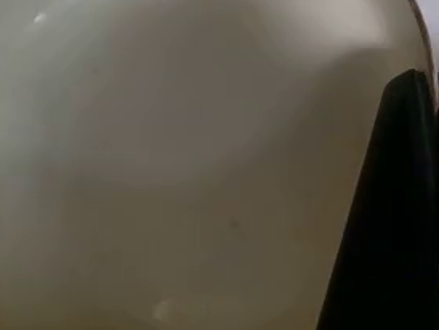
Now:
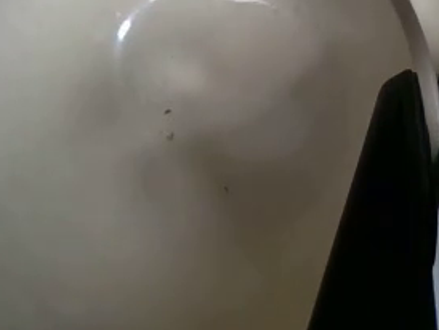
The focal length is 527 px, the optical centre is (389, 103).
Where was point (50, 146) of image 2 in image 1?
out of view
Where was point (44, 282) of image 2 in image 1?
out of view
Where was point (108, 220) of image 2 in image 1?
out of view
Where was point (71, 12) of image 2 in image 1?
out of view
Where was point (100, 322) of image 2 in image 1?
out of view
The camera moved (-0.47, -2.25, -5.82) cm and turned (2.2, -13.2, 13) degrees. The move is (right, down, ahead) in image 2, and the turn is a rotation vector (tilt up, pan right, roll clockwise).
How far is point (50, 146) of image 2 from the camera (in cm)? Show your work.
In image 1: out of view, so can't triangulate
Depth ≈ 18.6 cm
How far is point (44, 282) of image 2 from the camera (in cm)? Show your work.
In image 1: out of view, so can't triangulate
Depth ≈ 17.3 cm
